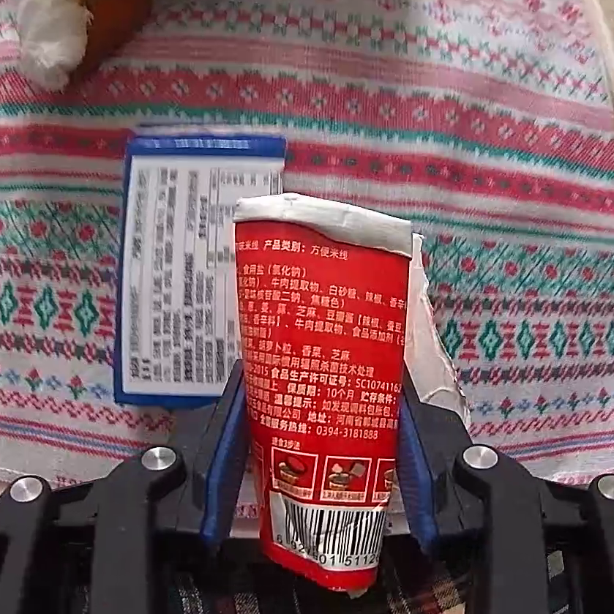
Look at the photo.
open gripper how much for the paper cup at x=322, y=271 (cm)? Answer: 3.4 cm
